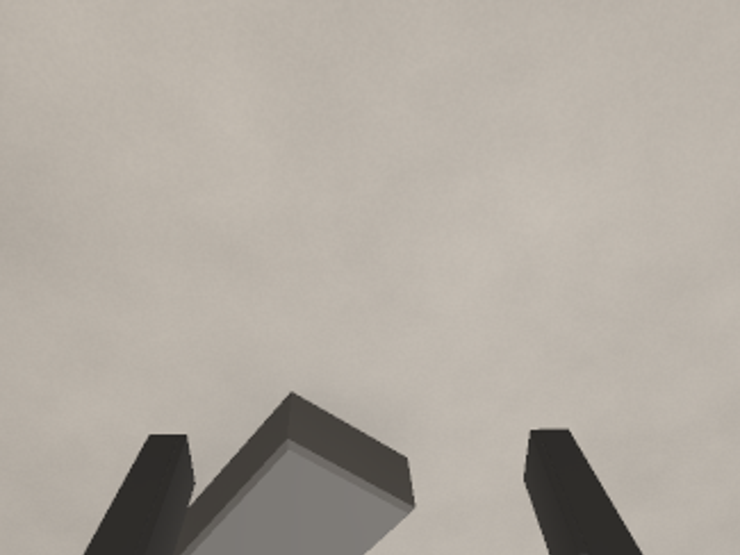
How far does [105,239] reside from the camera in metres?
0.12

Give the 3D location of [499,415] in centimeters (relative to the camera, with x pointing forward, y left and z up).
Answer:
(15.0, -3.1, -3.3)

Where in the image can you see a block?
[281,526]

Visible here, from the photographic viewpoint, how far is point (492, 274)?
0.434 feet

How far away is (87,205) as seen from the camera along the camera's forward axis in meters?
0.12

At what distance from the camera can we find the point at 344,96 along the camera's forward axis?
0.373ft

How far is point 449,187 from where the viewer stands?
4.84 inches

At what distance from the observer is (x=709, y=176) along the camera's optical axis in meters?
0.12

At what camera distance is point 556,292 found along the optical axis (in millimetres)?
135

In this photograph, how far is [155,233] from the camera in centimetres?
12.3
